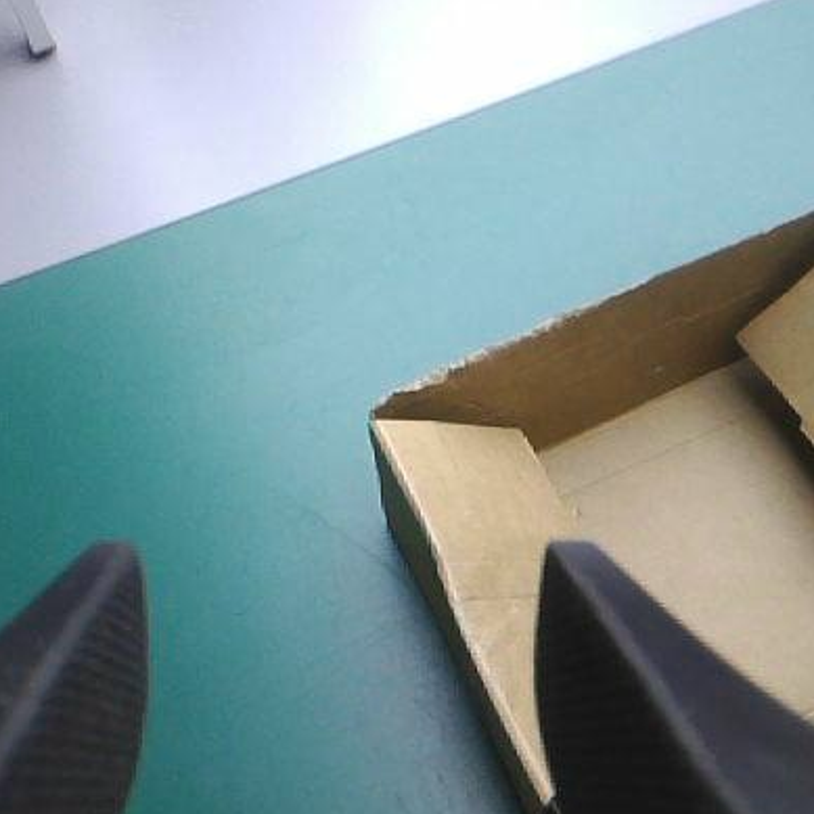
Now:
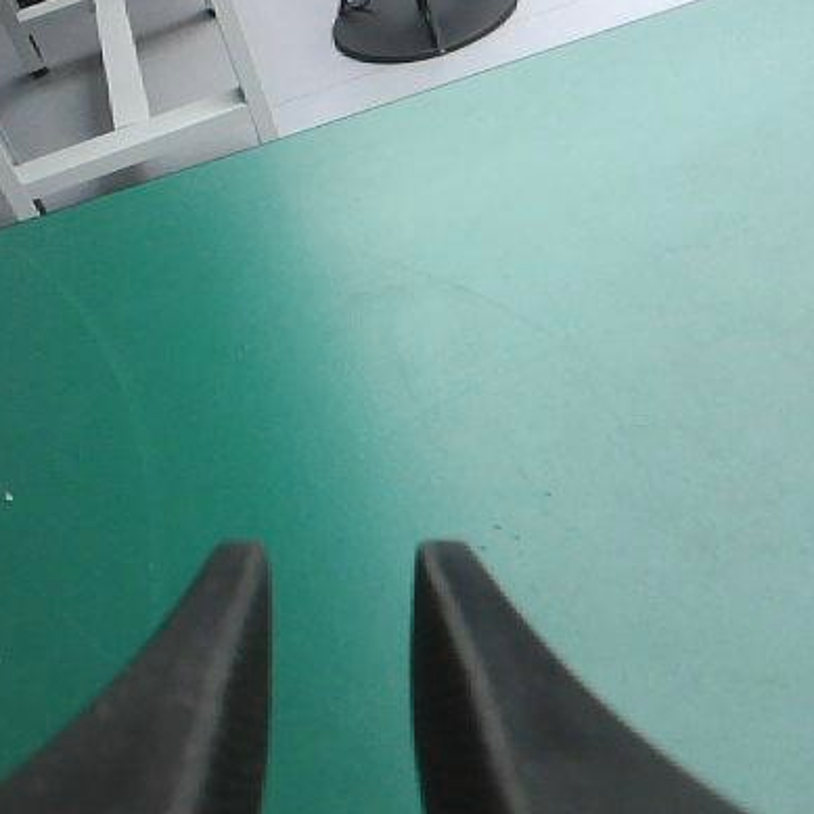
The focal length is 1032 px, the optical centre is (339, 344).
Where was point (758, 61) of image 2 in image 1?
[595, 182]
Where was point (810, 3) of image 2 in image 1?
[642, 100]
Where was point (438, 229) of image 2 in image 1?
[278, 402]
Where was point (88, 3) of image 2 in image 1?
out of view
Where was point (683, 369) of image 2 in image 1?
hidden
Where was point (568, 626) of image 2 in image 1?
out of view
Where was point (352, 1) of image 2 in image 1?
out of view
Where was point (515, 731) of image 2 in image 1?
on the gripper
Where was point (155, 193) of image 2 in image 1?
out of view
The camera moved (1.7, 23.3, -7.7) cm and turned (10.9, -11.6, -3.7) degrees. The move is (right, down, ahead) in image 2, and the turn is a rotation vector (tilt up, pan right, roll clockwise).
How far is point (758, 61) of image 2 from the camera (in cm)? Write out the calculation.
In image 1: (595, 182)
Lens distortion: small
Corrected for the turn = (595, 182) rotated by (-10.9, 11.6, 3.7) degrees = (833, 400)
Disparity in y = 400 − 61 = 339 px
Pixels from centre = 400 − 344 = 56 px
Depth = (focal length × move down − pixels from centre × move ahead) / disparity = (1032 × 23.3 − 56 × (-7.7)) / 339 = (24045.6 − (-431.2)) / 339 = 24476.8 / 339 = 72.2 cm
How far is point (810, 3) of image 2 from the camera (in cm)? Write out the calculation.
In image 1: (642, 100)
Lens distortion: small
Corrected for the turn = (642, 100) rotated by (-10.9, 11.6, 3.7) degrees = (886, 317)
Disparity in y = 317 − 3 = 314 px
Pixels from centre = 317 − 344 = -27 px
Depth = (focal length × move down − pixels from centre × move ahead) / disparity = (1032 × 23.3 − (-27) × (-7.7)) / 314 = (24045.6 − 207.9) / 314 = 23837.7 / 314 = 75.9 cm
